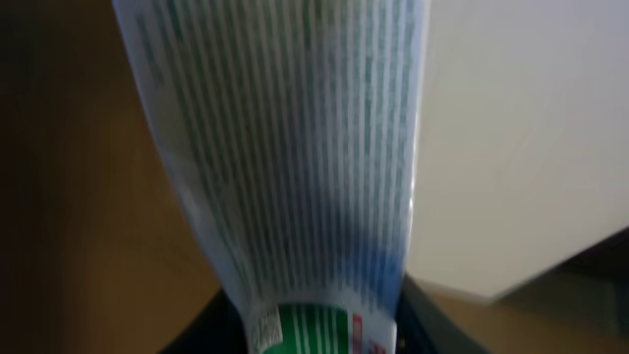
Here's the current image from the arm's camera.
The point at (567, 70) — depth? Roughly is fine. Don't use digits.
nineteen centimetres
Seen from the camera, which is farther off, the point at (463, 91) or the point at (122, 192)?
the point at (463, 91)
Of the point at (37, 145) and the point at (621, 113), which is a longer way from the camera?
the point at (621, 113)
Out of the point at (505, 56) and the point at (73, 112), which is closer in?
the point at (73, 112)
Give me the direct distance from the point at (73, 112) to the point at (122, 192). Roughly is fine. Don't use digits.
five centimetres
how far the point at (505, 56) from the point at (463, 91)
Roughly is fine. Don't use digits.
three centimetres
